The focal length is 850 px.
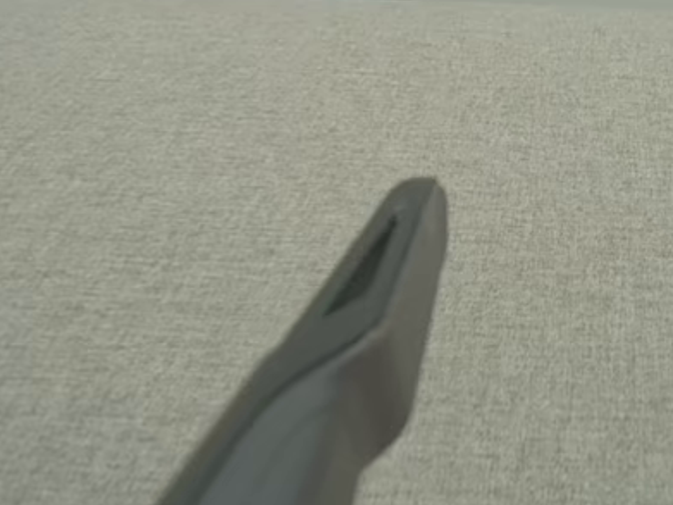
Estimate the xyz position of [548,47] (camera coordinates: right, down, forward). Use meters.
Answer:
(0.084, -0.083, 0.333)

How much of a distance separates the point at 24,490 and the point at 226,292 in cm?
6.3

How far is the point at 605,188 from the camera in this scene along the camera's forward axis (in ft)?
0.844

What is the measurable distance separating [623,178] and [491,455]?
10.7 cm

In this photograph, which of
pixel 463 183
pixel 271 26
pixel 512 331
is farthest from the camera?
pixel 271 26

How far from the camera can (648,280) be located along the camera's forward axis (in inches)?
8.93

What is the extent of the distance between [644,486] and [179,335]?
0.122m

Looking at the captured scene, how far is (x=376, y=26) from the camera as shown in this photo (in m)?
0.365

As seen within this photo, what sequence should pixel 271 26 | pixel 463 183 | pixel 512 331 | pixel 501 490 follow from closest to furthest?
1. pixel 501 490
2. pixel 512 331
3. pixel 463 183
4. pixel 271 26

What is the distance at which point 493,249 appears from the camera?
9.61 inches

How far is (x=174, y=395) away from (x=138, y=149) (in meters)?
0.104

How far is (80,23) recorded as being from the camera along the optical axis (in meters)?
0.387

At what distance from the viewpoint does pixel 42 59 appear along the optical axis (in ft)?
1.174

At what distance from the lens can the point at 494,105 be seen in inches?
11.77

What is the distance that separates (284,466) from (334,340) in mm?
14

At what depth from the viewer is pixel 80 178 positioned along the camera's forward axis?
29.2 centimetres

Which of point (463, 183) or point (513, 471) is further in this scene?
point (463, 183)

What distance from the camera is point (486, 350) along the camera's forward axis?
220mm

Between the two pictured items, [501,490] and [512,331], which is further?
[512,331]

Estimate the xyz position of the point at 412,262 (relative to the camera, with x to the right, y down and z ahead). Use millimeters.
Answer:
(8, 1, 95)

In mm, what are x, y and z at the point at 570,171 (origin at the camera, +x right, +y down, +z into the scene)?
(74, -25, 266)

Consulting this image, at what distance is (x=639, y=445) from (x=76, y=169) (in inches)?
7.60

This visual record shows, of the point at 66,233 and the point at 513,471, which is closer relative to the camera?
the point at 513,471
